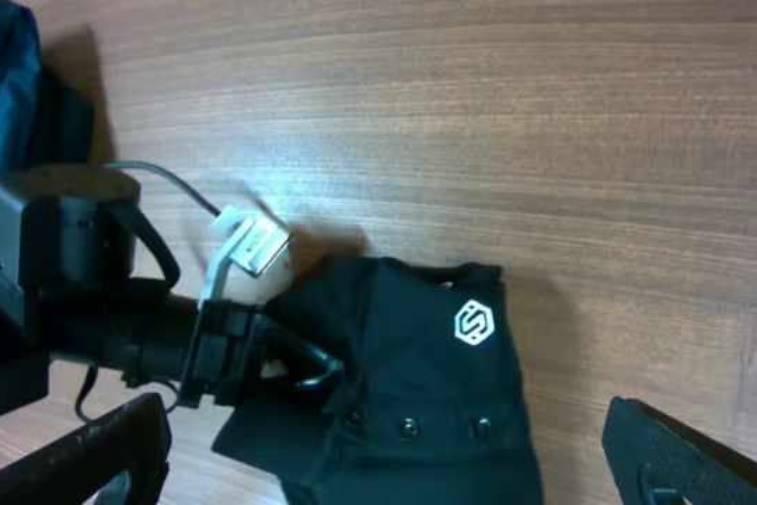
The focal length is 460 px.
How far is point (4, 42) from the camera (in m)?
0.430
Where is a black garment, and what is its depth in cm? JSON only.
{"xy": [411, 436], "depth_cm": 25.6}
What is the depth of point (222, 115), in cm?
40.9
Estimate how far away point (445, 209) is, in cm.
32.6
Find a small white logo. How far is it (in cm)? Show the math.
Position in the image: (474, 320)
Opposite edges: (456, 314), (492, 332)
Span in pixels = √((492 - 456)² + (332 - 314)²) = 40 px
True span ≈ 2.3 cm
Depth = focal length · true span / span in pixels = 460 · 2.3 / 40 = 26.4 cm
